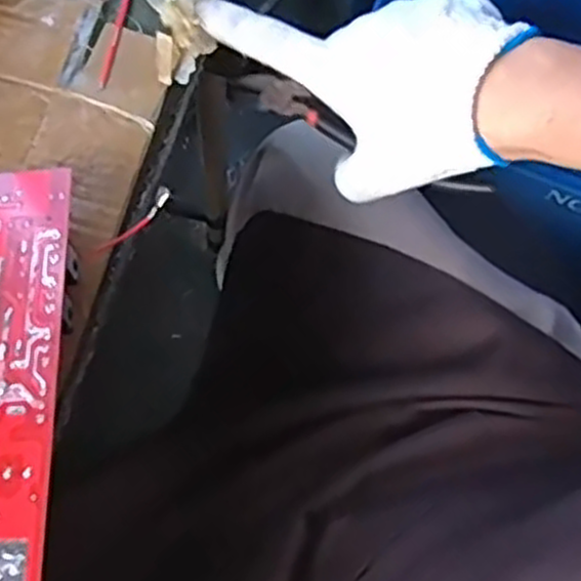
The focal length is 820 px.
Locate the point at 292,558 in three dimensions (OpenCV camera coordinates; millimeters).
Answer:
(-1, 160, 515)

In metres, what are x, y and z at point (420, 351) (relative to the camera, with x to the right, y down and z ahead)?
(0.087, 0.040, 0.583)

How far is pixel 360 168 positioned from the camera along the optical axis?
41.9 cm

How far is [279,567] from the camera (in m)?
0.52

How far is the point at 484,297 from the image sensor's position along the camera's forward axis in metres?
0.58

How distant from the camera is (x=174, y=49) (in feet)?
1.34

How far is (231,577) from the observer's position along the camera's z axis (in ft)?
1.70

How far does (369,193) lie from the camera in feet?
1.38

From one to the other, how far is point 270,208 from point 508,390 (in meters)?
0.25

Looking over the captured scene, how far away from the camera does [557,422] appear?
0.51 meters

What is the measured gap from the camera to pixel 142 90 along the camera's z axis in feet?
1.33

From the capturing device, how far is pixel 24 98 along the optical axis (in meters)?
0.40

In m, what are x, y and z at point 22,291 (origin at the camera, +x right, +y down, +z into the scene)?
(-0.114, 0.000, 0.337)

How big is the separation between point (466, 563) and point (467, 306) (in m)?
0.27

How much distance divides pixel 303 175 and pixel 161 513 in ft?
0.90

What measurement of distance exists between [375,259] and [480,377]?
12.5cm
